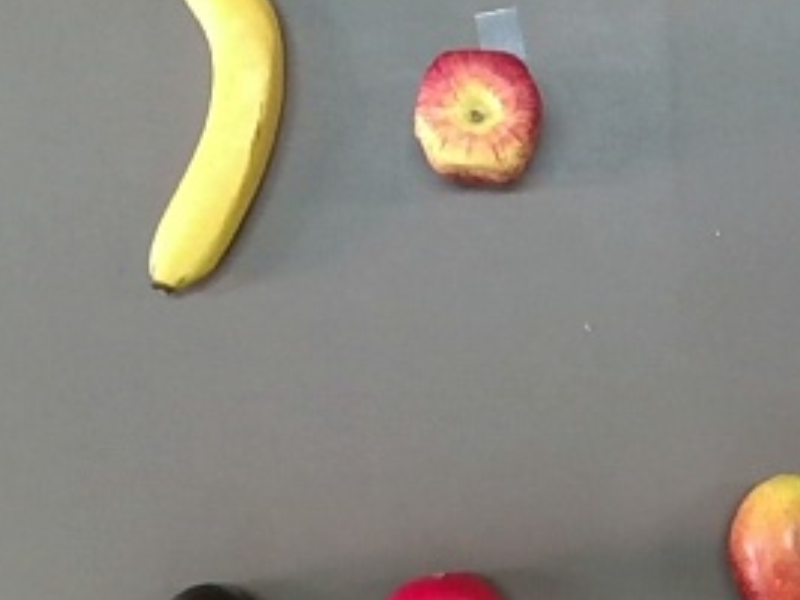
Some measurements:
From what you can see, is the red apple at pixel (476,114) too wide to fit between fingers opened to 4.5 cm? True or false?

true

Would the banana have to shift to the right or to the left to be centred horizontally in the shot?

right

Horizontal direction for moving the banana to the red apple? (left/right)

right

